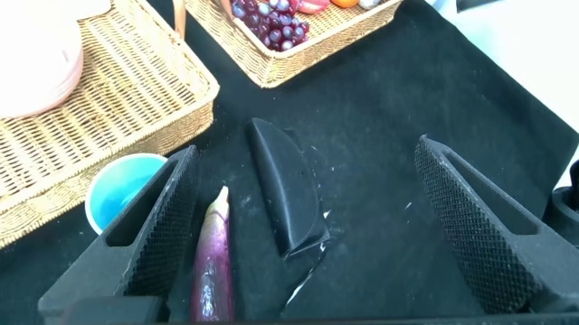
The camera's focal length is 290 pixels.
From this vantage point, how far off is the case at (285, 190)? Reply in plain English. The estimated depth of the case at (285, 190) from the camera is 0.345 m.
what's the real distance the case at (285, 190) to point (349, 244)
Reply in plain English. Between the case at (285, 190) and point (349, 244), the distance is 0.113 m.
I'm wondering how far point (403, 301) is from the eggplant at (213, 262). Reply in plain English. The distance separating the eggplant at (213, 262) and point (403, 301) is roughly 0.242 m.
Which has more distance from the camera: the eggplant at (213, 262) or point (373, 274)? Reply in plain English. Of point (373, 274) and the eggplant at (213, 262), the camera is farther from point (373, 274).
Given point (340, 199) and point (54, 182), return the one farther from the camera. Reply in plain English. Ranking point (340, 199) and point (54, 182) by depth, the farther comes out as point (340, 199).
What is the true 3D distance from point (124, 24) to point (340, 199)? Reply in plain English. The direct distance between point (124, 24) and point (340, 199) works out to 0.395 m.
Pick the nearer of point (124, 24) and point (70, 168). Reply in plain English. Looking at point (124, 24) and point (70, 168), what sits nearer the lens is point (70, 168).
